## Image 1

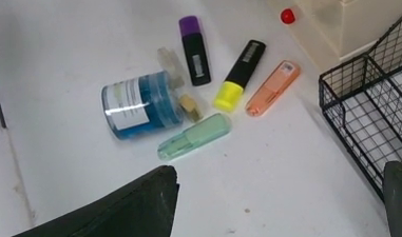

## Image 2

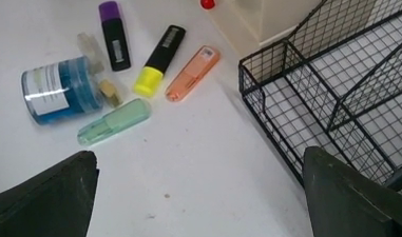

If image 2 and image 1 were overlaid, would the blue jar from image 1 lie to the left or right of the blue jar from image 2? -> right
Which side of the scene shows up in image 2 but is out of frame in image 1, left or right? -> right
